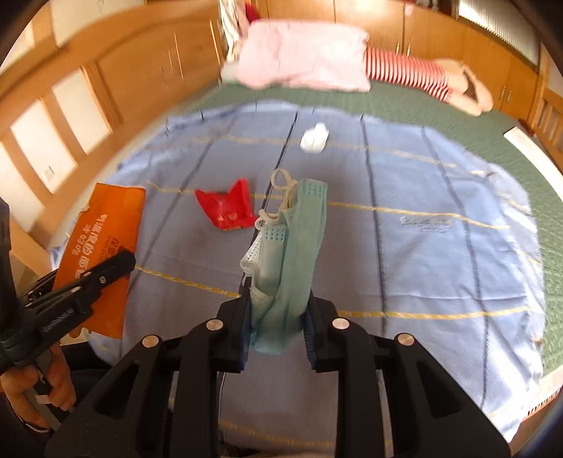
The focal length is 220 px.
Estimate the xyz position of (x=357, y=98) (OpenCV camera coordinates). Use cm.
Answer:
(24.4, -40.2, 55.1)

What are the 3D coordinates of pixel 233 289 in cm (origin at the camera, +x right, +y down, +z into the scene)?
(-5.4, 7.2, 24.7)

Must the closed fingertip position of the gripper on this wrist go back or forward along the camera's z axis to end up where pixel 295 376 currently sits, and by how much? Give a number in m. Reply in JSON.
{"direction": "forward", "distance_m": 0.053}

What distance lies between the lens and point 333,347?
0.067 meters

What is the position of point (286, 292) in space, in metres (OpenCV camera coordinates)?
(0.004, 0.028, 0.093)

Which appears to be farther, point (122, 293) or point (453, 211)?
point (453, 211)

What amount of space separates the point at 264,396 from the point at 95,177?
2.033 ft

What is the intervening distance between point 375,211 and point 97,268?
0.330 metres

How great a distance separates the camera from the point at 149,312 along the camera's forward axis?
0.234 meters

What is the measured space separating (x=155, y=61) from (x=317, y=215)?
772 mm

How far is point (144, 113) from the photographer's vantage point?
1.670ft

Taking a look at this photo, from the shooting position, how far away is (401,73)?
0.616 m

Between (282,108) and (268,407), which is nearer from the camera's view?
(268,407)

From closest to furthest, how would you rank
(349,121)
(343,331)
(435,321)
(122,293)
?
(343,331) → (122,293) → (435,321) → (349,121)

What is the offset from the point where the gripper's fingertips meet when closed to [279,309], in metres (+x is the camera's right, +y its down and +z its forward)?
(-0.001, 0.000, -0.035)

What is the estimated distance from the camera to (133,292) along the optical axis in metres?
0.251

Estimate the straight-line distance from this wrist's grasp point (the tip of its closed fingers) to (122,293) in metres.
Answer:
0.132

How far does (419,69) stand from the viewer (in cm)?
57.8

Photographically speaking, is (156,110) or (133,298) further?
(156,110)

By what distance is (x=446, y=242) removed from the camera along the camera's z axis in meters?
0.243

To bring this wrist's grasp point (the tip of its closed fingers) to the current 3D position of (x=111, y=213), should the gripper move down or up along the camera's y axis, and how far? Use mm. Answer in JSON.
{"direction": "up", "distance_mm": 50}

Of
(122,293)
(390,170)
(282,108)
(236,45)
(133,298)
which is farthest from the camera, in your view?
(236,45)

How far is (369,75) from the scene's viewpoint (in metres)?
0.670

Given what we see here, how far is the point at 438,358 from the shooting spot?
0.528ft

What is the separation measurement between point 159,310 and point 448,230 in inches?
16.60

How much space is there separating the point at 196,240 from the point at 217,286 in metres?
0.081

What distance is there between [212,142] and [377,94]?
0.572m
